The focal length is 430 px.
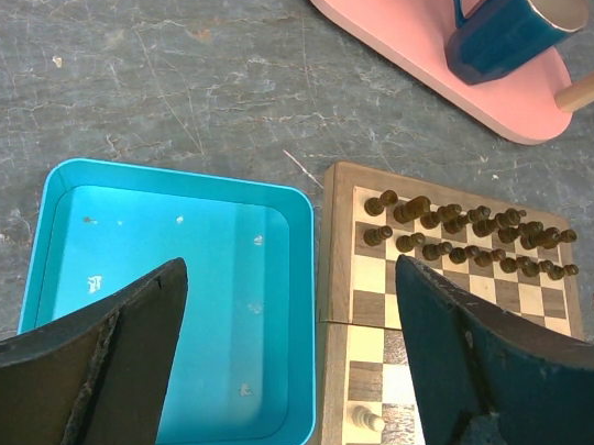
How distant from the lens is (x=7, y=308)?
0.952 ft

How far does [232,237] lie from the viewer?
356 mm

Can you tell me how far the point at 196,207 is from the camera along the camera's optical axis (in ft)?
1.15

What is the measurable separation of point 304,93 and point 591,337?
16.27 inches

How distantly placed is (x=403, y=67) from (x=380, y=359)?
30.3 cm

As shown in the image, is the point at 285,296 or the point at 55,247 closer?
the point at 55,247

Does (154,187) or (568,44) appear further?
(568,44)

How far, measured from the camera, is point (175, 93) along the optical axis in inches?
14.70

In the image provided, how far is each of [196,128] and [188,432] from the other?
0.24 m

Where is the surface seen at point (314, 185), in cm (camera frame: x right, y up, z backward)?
(1.6, 3.5, -40.0)

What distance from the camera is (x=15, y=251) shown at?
0.985 feet

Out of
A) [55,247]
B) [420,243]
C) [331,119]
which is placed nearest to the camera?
[55,247]

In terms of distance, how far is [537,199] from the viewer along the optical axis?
1.657ft

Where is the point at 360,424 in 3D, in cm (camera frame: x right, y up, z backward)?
(4.8, -15.5, -33.1)

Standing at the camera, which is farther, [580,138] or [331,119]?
[580,138]

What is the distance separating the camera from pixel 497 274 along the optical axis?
42.0 cm

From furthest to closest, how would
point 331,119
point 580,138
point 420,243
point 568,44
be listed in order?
point 568,44 > point 580,138 > point 331,119 > point 420,243

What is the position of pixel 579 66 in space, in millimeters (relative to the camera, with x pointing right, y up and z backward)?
(406, 225, -610)

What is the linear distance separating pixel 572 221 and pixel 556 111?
0.14m

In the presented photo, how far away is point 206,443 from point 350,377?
0.380 feet

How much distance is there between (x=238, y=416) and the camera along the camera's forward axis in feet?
1.06

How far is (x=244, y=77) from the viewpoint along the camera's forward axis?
403 mm

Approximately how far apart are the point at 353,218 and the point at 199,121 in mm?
159
